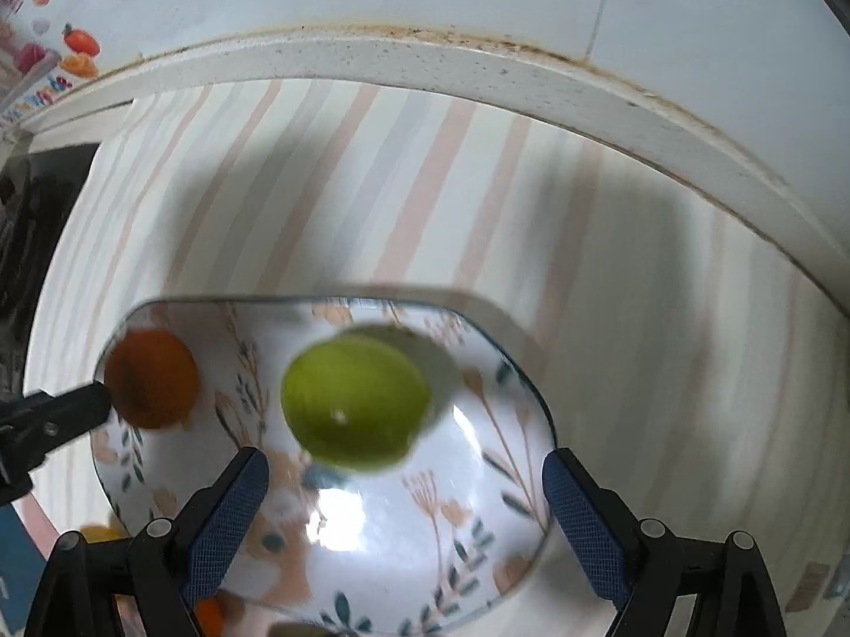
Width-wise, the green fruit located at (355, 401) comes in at 54 millimeters.
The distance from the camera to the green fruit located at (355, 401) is 122 millimeters.
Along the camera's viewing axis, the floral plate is 160 millimeters out.
